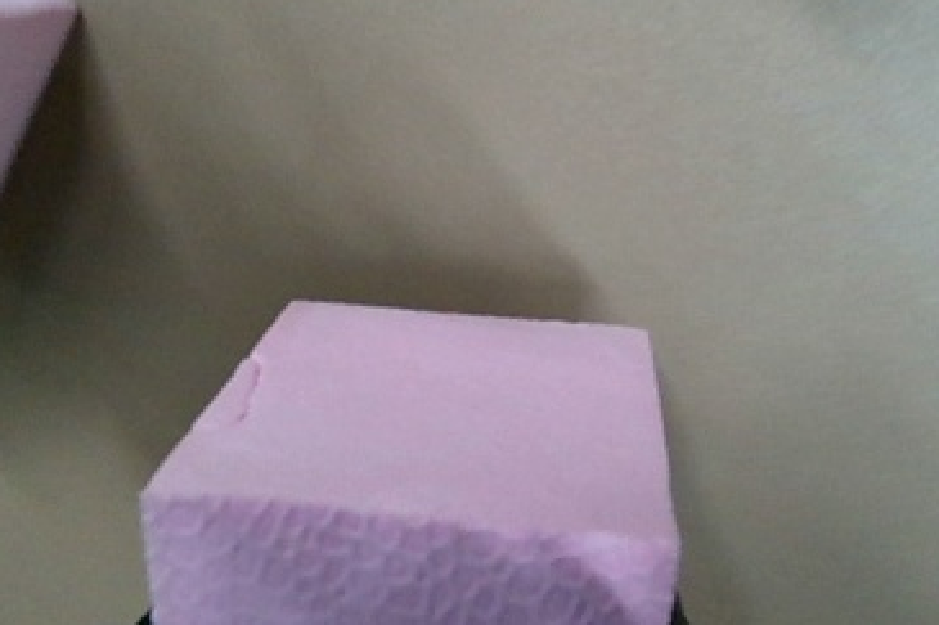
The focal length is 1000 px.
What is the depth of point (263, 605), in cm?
11.2
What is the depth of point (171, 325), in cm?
19.1
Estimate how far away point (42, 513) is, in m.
0.20
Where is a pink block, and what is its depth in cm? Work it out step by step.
Location: (412, 533)
Opposite edges: (150, 572), (675, 572)
Size in the image = 675 - 150 = 525 px
Actual size ≈ 5.9 cm
Distance = focal length × actual size / size in the image = 1000 × 5.9 / 525 = 11.2 cm
